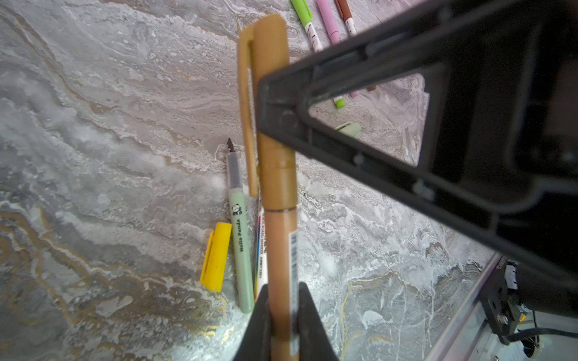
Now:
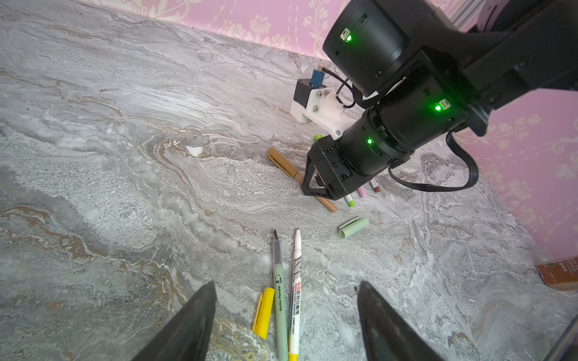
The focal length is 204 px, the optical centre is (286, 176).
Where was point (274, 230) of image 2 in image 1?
[227, 139]
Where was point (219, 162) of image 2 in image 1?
[113, 14]
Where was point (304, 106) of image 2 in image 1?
out of view
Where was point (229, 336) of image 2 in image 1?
[163, 295]
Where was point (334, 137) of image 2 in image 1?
moved
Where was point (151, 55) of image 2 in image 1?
out of view
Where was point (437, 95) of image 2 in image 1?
moved
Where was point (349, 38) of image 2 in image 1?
moved
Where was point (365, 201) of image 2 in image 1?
[357, 102]
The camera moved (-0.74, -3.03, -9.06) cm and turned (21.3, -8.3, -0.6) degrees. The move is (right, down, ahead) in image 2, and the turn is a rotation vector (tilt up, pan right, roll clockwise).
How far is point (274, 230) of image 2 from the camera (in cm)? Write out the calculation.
Match in image 1: (227, 139)
Lens distortion: small
Corrected for the turn = (227, 139) rotated by (-21.3, 8.3, 0.6) degrees = (258, 215)
Disparity in x = 258 − 274 = -16 px
Pixels from centre = 258 − 286 = -28 px
Depth = (focal length × move right − pixels from centre × move ahead) / disparity = (204 × (-0.74) − (-28) × (-9.06)) / (-16) = (-150.96 − 253.68) / (-16) = -404.64 / (-16) = 25.3 cm
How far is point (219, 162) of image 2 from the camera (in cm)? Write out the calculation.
Match in image 1: (113, 14)
Lens distortion: small, but non-square pixels can throw off triangulation
Estimated depth ≈ 29.0 cm
